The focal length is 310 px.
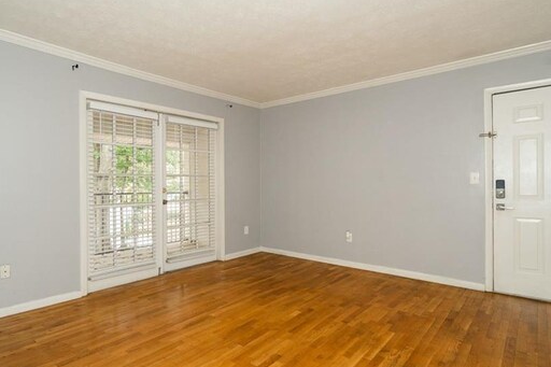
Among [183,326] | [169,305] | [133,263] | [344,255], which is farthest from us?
[344,255]

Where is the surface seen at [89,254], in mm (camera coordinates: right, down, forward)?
(-2136, 816, 3586)

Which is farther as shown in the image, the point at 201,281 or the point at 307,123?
the point at 307,123

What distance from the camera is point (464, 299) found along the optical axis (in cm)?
335

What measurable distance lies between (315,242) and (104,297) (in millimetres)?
3028

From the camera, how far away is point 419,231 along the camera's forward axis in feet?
13.3

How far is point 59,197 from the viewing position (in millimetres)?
3350

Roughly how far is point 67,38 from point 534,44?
4.74m

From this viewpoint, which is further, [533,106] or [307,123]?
[307,123]

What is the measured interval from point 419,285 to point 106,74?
15.0 ft

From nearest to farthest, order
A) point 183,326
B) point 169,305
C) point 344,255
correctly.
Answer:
point 183,326
point 169,305
point 344,255

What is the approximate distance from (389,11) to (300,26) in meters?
0.76

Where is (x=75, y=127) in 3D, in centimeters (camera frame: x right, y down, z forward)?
(-223, -63, 347)

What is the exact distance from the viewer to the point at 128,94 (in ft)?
12.8

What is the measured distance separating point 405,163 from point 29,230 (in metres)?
4.41

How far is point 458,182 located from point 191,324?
3.38m

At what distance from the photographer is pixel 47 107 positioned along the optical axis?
10.7ft

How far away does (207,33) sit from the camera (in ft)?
9.71

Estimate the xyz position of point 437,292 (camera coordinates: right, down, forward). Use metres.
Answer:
(1.87, 1.25, 3.58)

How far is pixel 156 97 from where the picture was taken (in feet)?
13.8

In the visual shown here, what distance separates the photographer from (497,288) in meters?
3.52

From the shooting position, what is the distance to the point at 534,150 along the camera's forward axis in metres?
3.32

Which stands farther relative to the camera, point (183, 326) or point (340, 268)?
point (340, 268)
